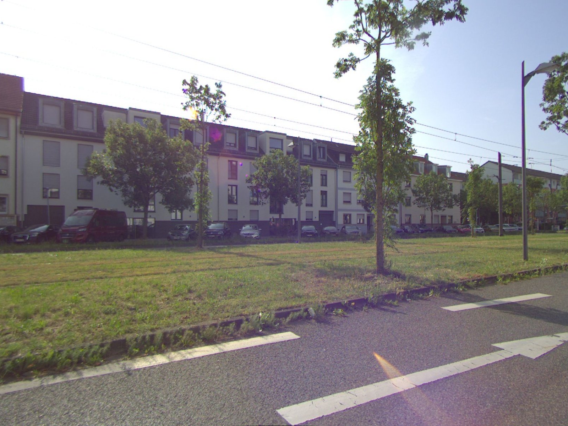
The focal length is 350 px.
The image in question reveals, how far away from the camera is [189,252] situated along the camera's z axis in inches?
527

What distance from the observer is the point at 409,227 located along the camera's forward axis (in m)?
43.2

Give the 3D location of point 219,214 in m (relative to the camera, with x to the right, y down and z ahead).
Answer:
(-7.50, 0.20, 40.33)

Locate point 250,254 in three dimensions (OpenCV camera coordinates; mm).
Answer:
(-1218, 1415, 12558)

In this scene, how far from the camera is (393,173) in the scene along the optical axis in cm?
827

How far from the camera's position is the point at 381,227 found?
324 inches

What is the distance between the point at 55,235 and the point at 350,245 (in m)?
18.4

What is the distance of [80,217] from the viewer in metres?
24.1

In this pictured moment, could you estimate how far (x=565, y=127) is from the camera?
15900 millimetres

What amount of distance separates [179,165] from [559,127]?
2291 cm

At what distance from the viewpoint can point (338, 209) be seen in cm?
5114

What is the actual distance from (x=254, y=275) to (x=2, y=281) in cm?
511

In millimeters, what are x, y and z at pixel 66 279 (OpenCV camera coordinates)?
(-4448, 1306, 7088)

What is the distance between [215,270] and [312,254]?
5.12m

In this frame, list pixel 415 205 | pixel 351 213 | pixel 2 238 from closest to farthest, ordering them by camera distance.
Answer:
pixel 2 238, pixel 351 213, pixel 415 205

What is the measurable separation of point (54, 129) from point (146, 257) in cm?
2675

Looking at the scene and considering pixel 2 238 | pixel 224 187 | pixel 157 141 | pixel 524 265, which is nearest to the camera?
pixel 524 265

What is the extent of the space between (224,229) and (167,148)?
778cm

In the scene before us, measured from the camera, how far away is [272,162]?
113 feet

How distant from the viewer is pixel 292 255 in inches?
484

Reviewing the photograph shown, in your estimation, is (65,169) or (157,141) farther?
(65,169)

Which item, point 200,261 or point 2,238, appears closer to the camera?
point 200,261

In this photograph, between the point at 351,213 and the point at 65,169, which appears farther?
the point at 351,213
